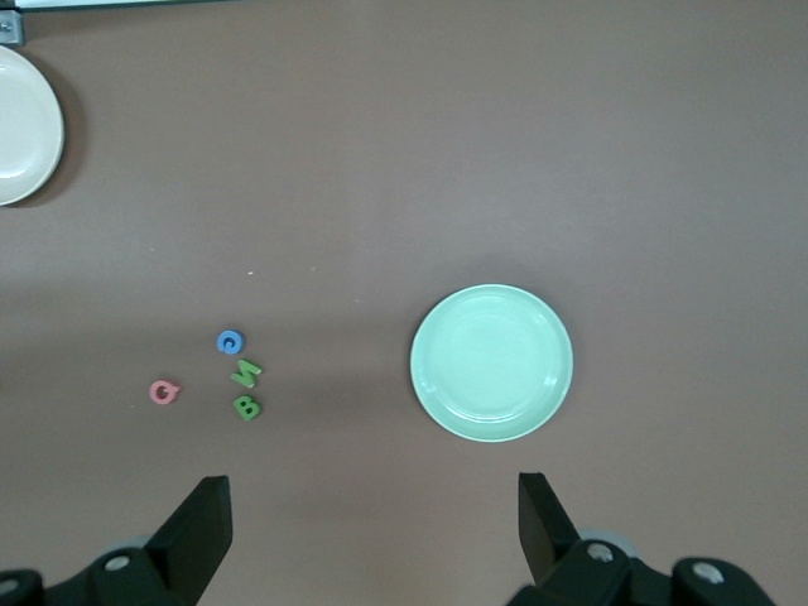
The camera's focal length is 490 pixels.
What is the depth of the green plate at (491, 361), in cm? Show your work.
Real size ≈ 20.1 cm
Opposite edges: (409, 363), (573, 363)
Apparent size = 573 - 409 = 164 px
Depth = focal length * real size / apparent size = 490 * 20.1 / 164 = 60.1 cm
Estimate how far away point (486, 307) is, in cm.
61.7
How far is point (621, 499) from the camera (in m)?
0.632
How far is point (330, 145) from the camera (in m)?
0.612
